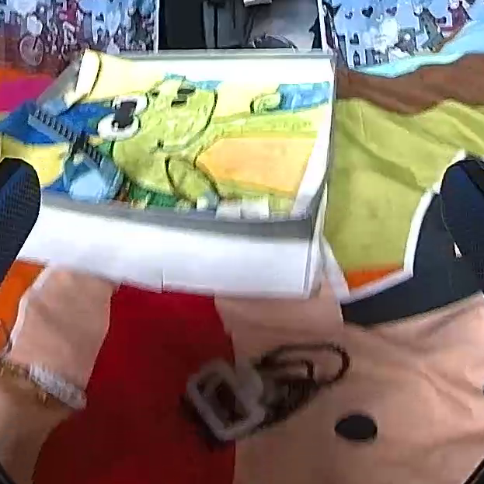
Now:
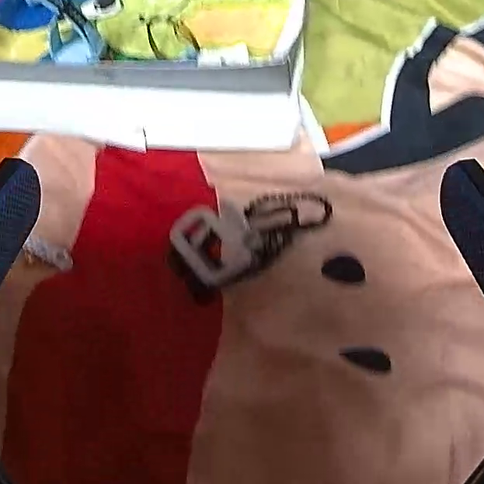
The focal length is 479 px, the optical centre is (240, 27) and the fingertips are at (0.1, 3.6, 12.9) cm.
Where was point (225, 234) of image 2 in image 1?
[239, 390]
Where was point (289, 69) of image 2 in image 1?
[311, 220]
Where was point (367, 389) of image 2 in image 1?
out of view
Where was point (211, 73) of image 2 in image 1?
[230, 225]
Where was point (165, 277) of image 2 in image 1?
[179, 426]
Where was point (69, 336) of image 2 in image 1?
[84, 472]
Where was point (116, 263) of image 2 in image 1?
[129, 408]
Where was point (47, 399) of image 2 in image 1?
out of view
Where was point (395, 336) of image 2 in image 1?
out of view
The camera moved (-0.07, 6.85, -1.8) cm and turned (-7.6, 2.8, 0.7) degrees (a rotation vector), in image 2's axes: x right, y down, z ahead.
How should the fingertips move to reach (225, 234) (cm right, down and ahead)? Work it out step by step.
Same point in image 1: (239, 390)
Lens distortion: too large to triangulate
Depth by eye ≈ 29.9 cm
Right of the camera ≈ -1.0 cm
Down from the camera ≈ 13.9 cm
From the fingertips = (right, down, depth) - fingertips = (-1.0, 13.9, 29.9) - (0.1, 3.6, 12.9) = (-1.1, 10.3, 17.0) cm
Would the fingertips close on that exact spot? no
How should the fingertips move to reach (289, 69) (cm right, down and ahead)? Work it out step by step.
Same point in image 1: (311, 220)
Lens distortion: too large to triangulate
Depth by eye ≈ 38.4 cm
Right of the camera = (x - centre x) · depth / focal length = (289 - 240) · 38.4 / 479 = 3.9 cm
Down from the camera = (y - centre y) · depth / focal length = (69 - 27) · 38.4 / 479 = 3.4 cm
From the fingertips = (right, down, depth) - fingertips = (3.9, 3.4, 38.4) - (0.1, 3.6, 12.9) = (3.8, -0.2, 25.5) cm
Would the fingertips close on that exact spot? no
